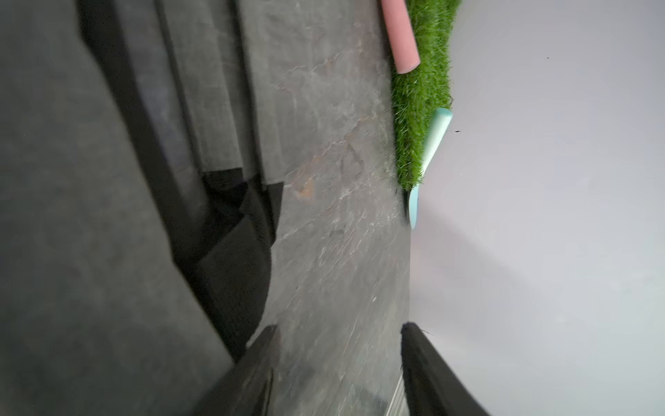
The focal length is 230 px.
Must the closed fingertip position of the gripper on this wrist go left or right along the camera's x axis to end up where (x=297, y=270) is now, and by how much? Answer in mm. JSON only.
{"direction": "left", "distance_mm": 29}

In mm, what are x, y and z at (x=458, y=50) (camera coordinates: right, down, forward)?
(216, -255, 409)

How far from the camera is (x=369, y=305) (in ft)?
0.977

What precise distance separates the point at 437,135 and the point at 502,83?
17.4 centimetres

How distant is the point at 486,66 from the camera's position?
1.302 feet

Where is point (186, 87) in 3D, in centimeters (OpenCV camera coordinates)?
(-6.0, -4.4, 9.4)

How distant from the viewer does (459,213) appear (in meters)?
0.471

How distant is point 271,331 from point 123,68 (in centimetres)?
9.7

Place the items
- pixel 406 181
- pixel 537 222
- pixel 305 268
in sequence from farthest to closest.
pixel 537 222, pixel 406 181, pixel 305 268

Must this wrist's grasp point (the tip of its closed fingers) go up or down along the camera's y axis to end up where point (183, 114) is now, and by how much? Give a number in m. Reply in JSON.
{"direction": "up", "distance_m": 0.085}

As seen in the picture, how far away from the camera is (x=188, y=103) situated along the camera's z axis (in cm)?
9.5

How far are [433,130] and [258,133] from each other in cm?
28.1

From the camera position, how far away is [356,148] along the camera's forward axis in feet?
0.776

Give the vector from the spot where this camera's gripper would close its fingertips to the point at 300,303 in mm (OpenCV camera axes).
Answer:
(-27, 20, 84)

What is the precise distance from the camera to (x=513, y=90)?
387 millimetres

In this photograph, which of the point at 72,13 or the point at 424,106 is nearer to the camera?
the point at 72,13

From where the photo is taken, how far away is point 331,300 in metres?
0.217

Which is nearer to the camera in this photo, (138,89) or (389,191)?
(138,89)

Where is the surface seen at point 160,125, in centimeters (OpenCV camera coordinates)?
(-6.6, -2.8, 8.7)

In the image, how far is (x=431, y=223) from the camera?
0.500 m

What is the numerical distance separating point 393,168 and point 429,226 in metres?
0.224

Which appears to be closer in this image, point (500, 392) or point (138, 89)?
point (138, 89)

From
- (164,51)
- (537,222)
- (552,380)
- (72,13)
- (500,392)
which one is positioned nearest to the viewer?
(72,13)

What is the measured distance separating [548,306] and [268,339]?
0.574m

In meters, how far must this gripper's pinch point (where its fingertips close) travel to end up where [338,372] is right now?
0.185

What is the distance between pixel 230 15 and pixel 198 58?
1.15 inches

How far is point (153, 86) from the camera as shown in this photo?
0.277ft
